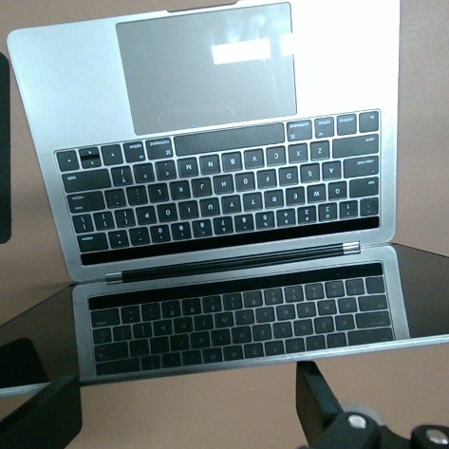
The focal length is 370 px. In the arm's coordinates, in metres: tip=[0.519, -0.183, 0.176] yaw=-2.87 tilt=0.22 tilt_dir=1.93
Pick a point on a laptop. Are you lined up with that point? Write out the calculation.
Laptop: at (219, 191)
Where the gripper would land: (196, 241)
Gap right in the image: about 0.022 m
Gap up in the image: about 0.046 m
Image right, in the arm's axes = (cos(yaw), sin(yaw)) = (cos(-2.87), sin(-2.87)) = (-0.963, -0.268)
Image up, in the arm's axes = (-sin(yaw), cos(yaw)) = (0.268, -0.963)
Move = gap right * image right + gap up * image up = 0.022 * (-0.963, -0.268) + 0.046 * (0.268, -0.963) = (-0.009, -0.050) m
Target = tip + move = (0.519, -0.183) + (-0.009, -0.050) = (0.510, -0.233) m
Distance to move = sqrt((-0.009)^2 + (-0.050)^2) = 0.051 m
Lined up (within 0.02 m)? 0.051 >= 0.02, so no
